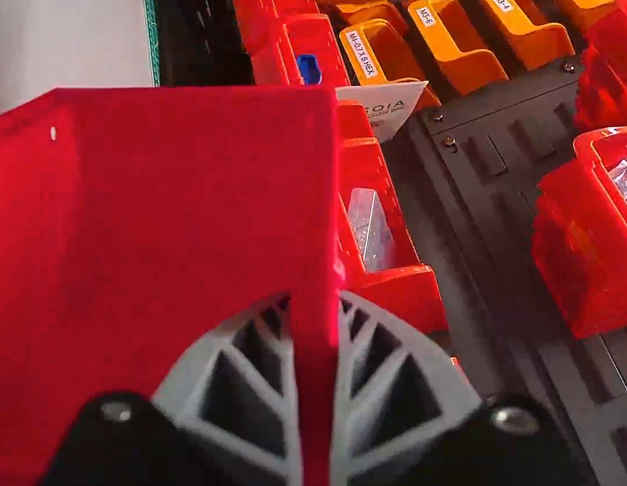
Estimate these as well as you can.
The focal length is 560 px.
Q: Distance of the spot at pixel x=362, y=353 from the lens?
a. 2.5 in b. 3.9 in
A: b. 3.9 in
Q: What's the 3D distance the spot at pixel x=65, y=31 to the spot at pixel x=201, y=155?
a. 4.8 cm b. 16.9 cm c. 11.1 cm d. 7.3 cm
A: b. 16.9 cm
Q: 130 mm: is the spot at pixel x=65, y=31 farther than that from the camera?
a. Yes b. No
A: a. Yes
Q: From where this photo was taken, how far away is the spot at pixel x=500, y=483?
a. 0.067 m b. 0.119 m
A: a. 0.067 m
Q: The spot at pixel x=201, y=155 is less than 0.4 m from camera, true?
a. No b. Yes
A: b. Yes
